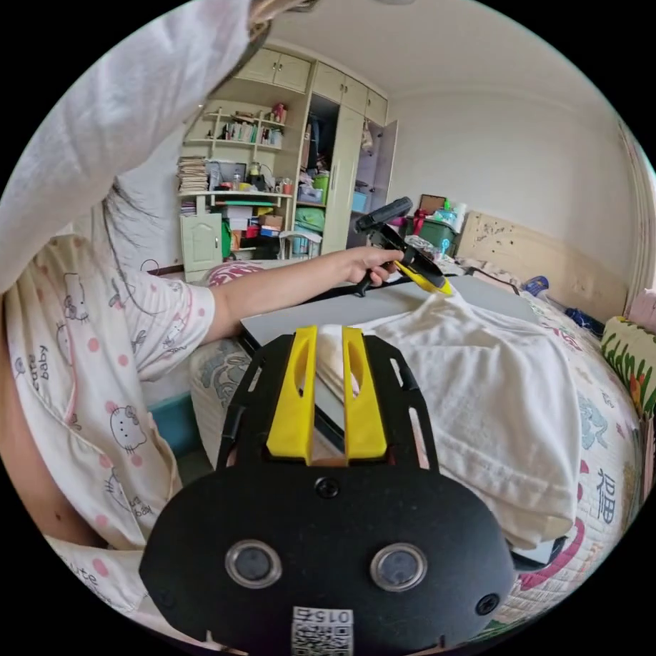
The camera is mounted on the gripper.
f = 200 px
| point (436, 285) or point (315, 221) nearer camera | Point (436, 285). |
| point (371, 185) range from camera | 4.9 m. |
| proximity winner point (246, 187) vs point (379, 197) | Point (246, 187). |
